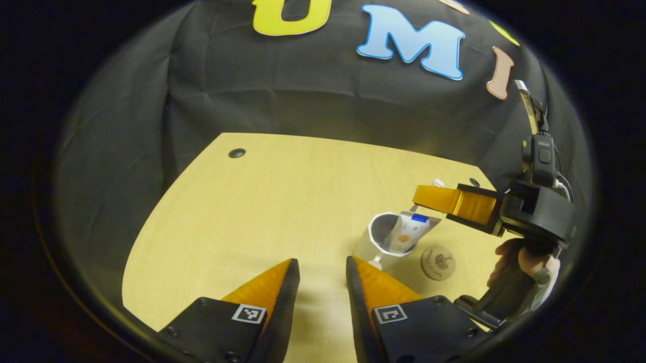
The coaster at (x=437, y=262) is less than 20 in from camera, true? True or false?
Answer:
true
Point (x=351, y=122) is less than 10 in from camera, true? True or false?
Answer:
false
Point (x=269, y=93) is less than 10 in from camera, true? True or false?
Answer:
false
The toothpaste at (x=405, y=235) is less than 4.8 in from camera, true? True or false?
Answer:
false
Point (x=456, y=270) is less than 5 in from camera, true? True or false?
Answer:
false
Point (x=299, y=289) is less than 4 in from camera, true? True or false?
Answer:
false
